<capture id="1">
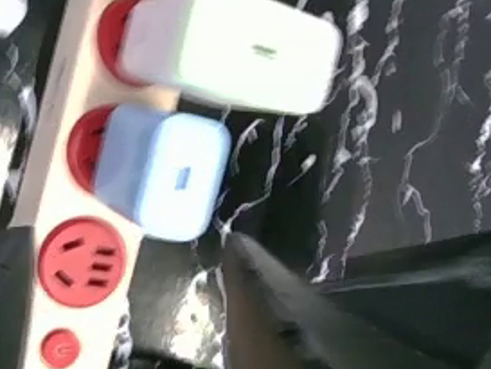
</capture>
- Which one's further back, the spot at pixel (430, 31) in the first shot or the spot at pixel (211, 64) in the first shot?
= spot at pixel (430, 31) in the first shot
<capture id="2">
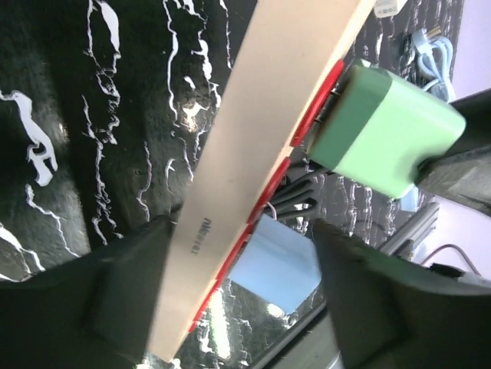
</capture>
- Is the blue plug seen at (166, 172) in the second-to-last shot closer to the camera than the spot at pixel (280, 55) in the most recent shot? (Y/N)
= N
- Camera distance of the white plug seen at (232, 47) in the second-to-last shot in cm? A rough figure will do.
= 22
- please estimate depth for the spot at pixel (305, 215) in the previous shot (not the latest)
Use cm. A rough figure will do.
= 37
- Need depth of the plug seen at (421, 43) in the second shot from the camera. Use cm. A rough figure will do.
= 47
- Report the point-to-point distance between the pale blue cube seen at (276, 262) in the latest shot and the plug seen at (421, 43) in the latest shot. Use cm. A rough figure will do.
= 49
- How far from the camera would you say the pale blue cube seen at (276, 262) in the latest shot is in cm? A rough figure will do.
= 16
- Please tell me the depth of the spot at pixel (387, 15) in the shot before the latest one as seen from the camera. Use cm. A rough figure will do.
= 37
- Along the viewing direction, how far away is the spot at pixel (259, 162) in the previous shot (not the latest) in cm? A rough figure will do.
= 34
